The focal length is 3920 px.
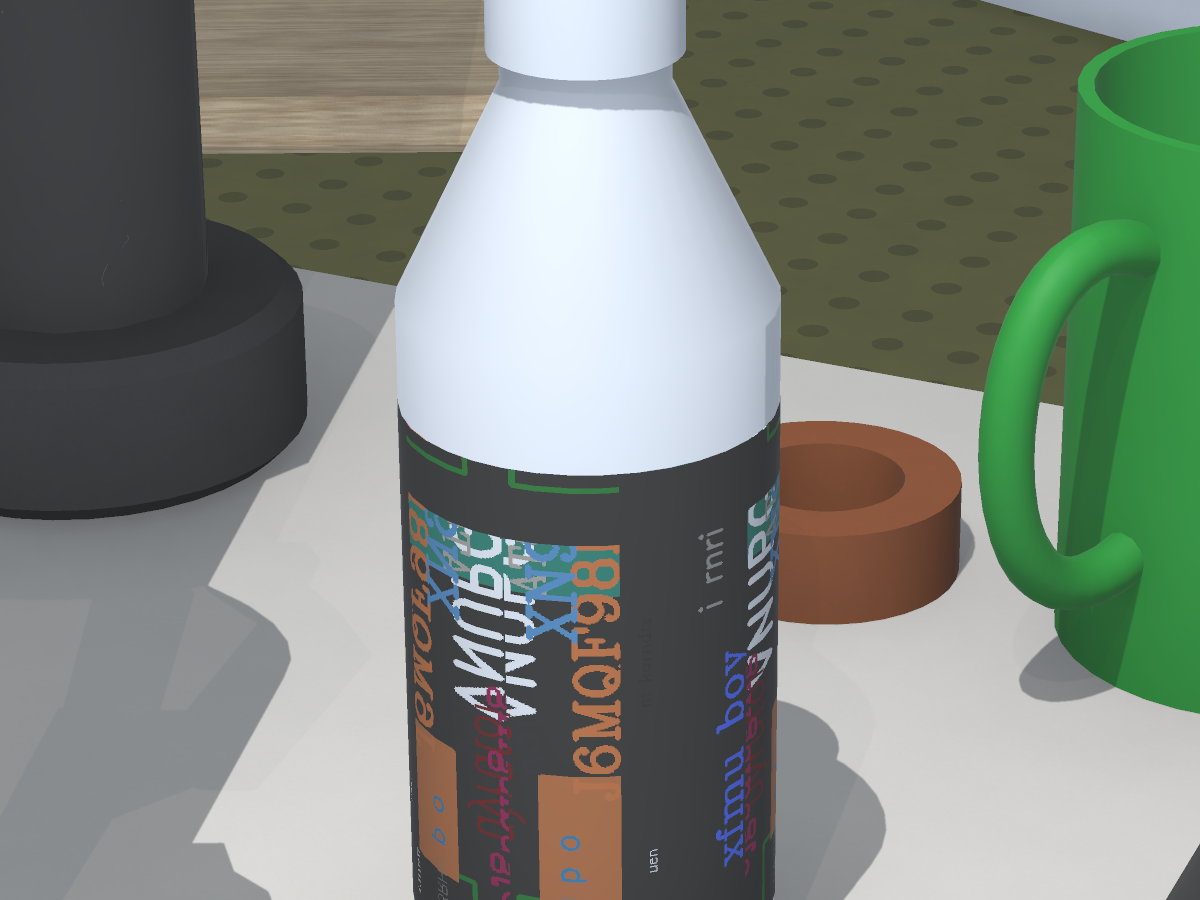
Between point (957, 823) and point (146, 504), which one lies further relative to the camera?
point (146, 504)

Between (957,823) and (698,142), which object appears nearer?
(698,142)

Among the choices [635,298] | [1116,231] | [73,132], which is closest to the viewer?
[635,298]

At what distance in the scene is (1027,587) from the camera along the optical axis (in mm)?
706

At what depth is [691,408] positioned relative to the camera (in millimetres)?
580

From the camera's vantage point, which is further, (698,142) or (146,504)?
(146,504)

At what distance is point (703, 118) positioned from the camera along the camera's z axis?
10.767ft

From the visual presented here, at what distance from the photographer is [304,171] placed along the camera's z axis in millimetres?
3174

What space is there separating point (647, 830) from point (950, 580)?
0.182 m

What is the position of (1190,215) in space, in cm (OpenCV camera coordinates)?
(10.4, -4.1, 68.9)

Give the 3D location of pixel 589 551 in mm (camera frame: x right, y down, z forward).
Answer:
(-2, 15, 585)

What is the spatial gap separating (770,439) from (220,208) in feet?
8.301

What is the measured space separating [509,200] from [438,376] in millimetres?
29

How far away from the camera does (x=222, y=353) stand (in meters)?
0.803

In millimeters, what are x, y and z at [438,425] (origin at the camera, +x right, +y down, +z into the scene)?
(-24, -4, 588)

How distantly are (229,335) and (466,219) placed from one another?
0.760ft

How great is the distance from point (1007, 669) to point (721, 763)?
0.480ft

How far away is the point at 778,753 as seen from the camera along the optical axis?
714mm

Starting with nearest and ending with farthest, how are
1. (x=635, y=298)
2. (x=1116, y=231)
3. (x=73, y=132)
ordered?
(x=635, y=298)
(x=1116, y=231)
(x=73, y=132)

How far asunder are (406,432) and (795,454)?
0.673 ft

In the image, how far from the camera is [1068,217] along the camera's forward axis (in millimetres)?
3067

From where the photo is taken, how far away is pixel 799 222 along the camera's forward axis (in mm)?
3062

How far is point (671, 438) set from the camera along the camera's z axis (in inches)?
22.84
